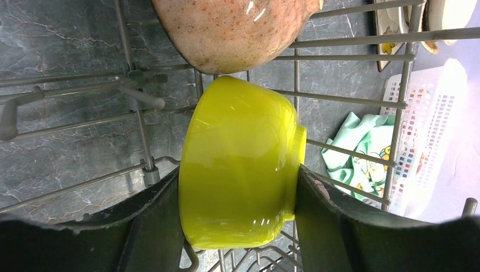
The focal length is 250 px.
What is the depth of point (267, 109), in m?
0.126
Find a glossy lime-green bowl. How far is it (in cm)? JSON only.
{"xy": [244, 155], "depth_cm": 11.6}
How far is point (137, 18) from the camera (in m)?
0.186
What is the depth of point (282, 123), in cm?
12.5
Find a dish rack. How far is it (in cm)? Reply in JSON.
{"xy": [132, 79], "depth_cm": 15.9}
